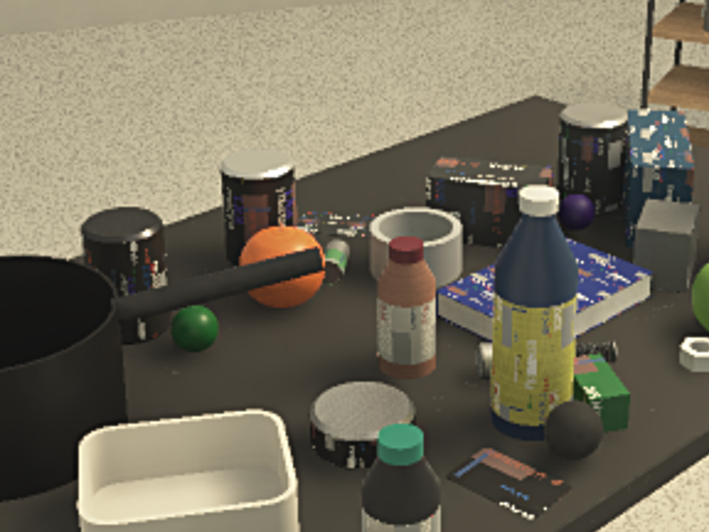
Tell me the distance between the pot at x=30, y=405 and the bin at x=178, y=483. 0.4 ft
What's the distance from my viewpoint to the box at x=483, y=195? 4.7 ft
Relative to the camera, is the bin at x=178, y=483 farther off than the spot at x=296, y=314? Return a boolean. false
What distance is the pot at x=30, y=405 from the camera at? 3.4 ft
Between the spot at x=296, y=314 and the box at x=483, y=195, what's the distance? 0.8 ft
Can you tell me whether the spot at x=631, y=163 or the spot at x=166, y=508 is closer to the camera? the spot at x=166, y=508
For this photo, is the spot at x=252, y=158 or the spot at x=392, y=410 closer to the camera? the spot at x=392, y=410
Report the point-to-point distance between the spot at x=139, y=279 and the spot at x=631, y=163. 1.7 ft
